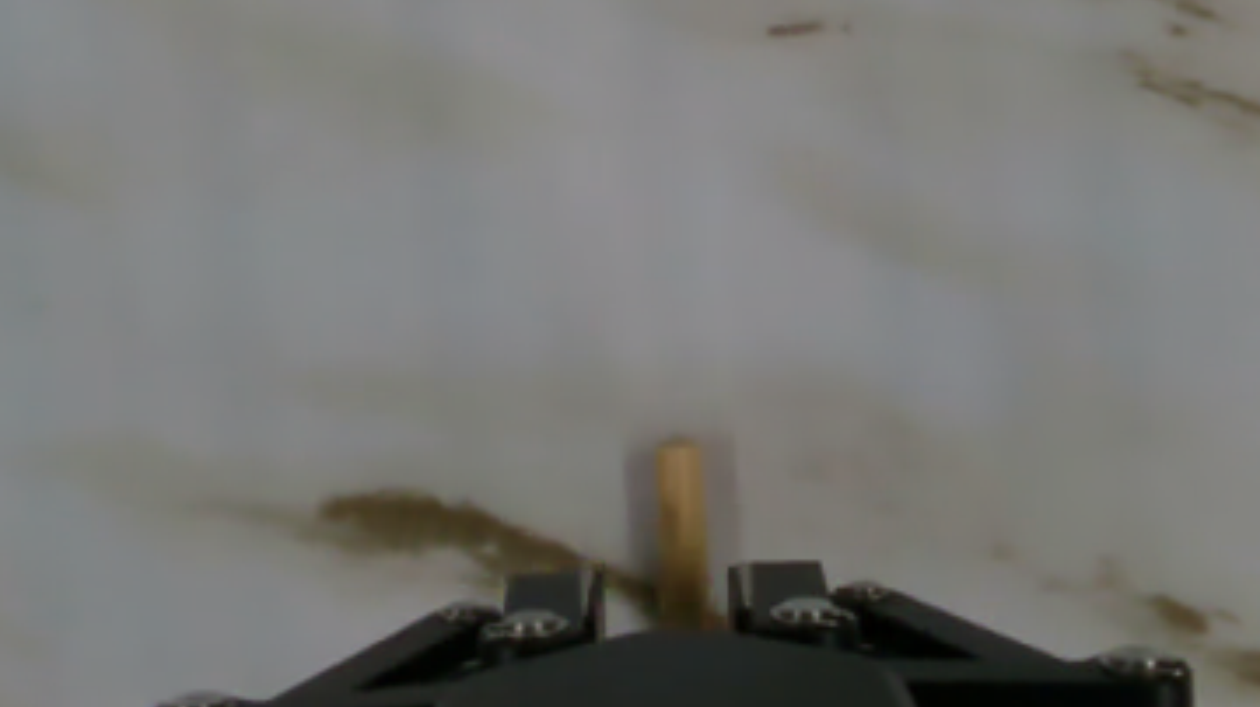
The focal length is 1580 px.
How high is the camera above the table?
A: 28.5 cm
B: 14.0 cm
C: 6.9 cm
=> A
